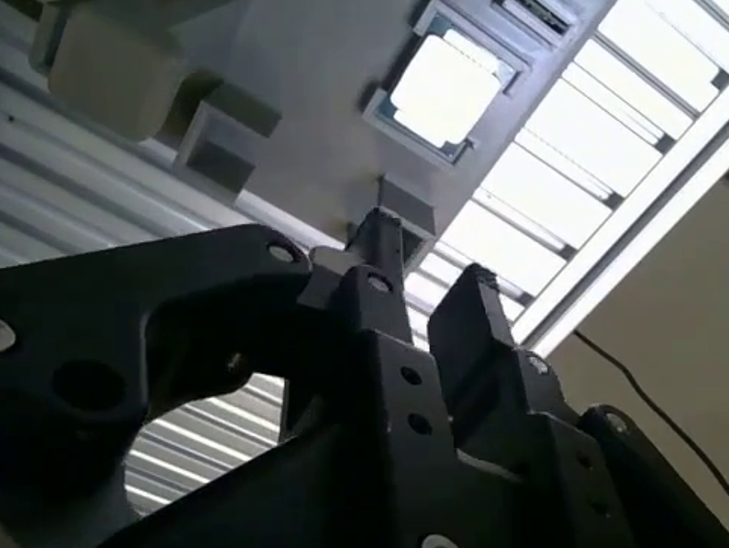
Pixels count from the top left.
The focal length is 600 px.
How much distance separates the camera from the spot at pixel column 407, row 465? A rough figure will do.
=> 0.07 meters from the camera.
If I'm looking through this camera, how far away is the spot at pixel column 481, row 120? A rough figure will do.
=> Close to 0.30 meters.
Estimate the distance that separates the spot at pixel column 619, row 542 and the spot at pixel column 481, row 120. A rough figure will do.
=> It comes to 0.26 meters.
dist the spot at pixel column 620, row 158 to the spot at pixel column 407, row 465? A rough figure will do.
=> approx 0.30 meters
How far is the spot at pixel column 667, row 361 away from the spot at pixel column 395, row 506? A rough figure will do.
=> Somewhere around 1.44 meters.
